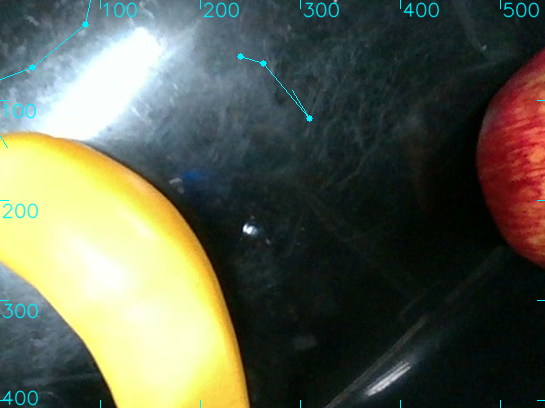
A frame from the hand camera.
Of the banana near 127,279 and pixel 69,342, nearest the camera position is the banana near 127,279.
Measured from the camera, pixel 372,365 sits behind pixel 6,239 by 5 centimetres.
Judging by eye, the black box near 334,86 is 16 centimetres from the camera.
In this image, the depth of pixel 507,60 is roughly 16 centimetres.
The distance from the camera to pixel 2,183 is 12 centimetres.
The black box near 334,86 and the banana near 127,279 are 8 centimetres apart.
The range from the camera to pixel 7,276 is 15 centimetres.
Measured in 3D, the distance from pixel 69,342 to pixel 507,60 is 15 centimetres.
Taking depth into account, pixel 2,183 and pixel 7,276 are 4 centimetres apart.
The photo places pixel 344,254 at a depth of 16 centimetres.
